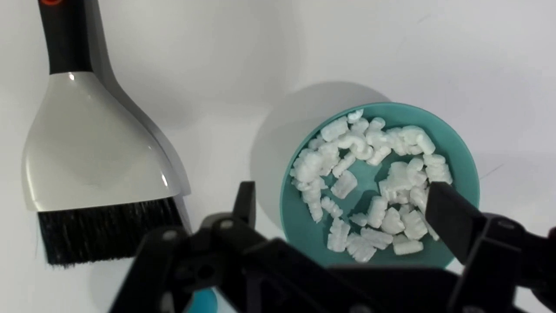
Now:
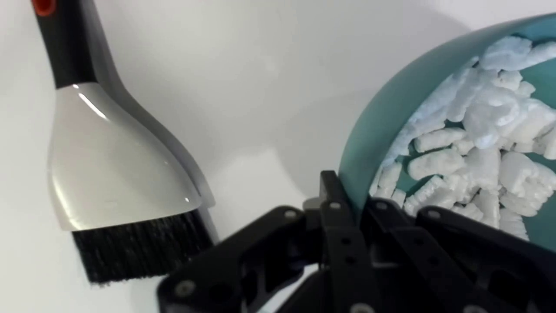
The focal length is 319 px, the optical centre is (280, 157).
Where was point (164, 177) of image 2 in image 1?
[148, 164]
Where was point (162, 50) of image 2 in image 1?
[157, 52]
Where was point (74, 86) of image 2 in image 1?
[69, 73]
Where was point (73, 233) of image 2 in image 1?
[39, 213]
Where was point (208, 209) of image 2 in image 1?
[183, 197]
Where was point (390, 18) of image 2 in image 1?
[351, 56]
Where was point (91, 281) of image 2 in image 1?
[51, 263]
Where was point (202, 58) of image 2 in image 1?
[194, 63]
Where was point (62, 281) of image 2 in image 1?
[10, 266]
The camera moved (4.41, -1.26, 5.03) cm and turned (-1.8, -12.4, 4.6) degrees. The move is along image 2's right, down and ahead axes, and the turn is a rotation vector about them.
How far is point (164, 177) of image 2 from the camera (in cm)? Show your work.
In image 1: (148, 164)
Lens distortion: small
Without the rotation = (148, 164) rotated by (1.8, 12.4, -4.6) degrees = (224, 161)
Disparity in x = 224 - 164 = 60 px
Pixels from centre = 224 - 280 = -56 px
Depth = (focal length * move right - pixels from centre * move ahead) / disparity = (319 * 4.41 - (-56) * 5.03) / 60 = (1406.79 - (-281.68)) / 60 = 1688.47 / 60 = 28.1 cm
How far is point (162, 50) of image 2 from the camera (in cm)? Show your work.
In image 1: (157, 52)
Lens distortion: small
Without the rotation = (157, 52) rotated by (1.8, 12.4, -4.6) degrees = (223, 54)
Disparity in x = 223 - 162 = 61 px
Pixels from centre = 223 - 280 = -57 px
Depth = (focal length * move right - pixels from centre * move ahead) / disparity = (319 * 4.41 - (-57) * 5.03) / 61 = (1406.79 - (-286.71)) / 61 = 1693.5 / 61 = 27.8 cm
